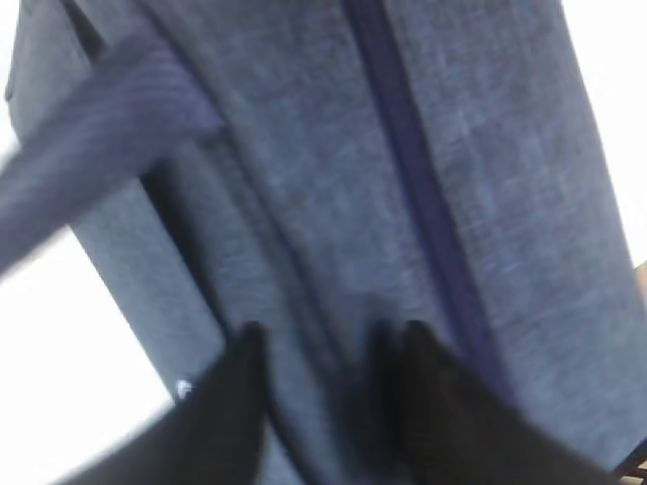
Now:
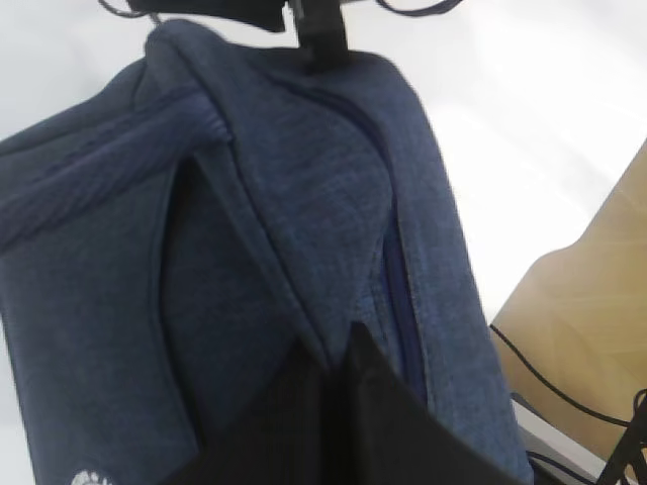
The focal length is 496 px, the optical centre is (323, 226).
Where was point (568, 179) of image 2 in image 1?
out of view
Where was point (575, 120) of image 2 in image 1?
out of view
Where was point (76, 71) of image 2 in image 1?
out of view
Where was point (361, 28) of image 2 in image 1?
out of view
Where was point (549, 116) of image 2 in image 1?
out of view
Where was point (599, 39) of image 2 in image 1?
out of view
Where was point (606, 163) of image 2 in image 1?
out of view
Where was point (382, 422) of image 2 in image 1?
on the gripper
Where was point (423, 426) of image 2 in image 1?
on the gripper
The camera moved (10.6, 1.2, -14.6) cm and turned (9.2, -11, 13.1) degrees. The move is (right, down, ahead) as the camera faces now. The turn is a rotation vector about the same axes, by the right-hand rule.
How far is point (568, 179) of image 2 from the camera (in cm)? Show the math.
In image 1: out of view, so can't triangulate
Estimated depth ≈ 53.6 cm
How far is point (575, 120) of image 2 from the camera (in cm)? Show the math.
In image 1: out of view, so can't triangulate
Estimated depth ≈ 55.1 cm
